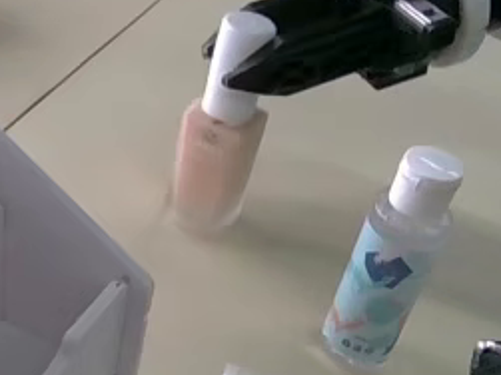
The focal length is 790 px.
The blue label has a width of 2.9 centimetres.
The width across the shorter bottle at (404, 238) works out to 3.0 centimetres.
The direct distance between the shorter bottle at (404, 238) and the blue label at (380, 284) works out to 2.3 centimetres.
